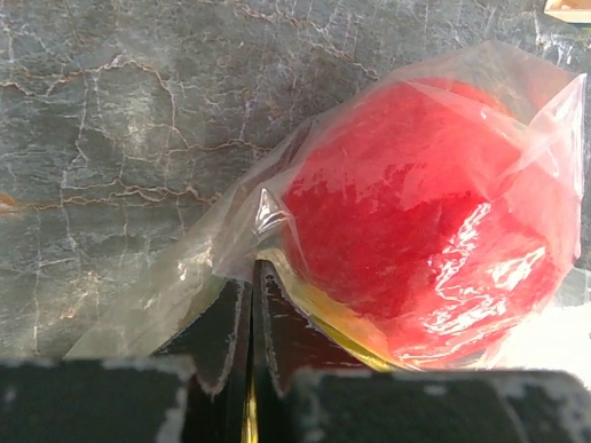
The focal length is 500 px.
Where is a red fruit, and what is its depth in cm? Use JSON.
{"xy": [432, 237], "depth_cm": 11.2}
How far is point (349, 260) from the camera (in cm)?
12.0
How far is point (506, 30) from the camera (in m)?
0.199
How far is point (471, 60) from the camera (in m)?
0.191
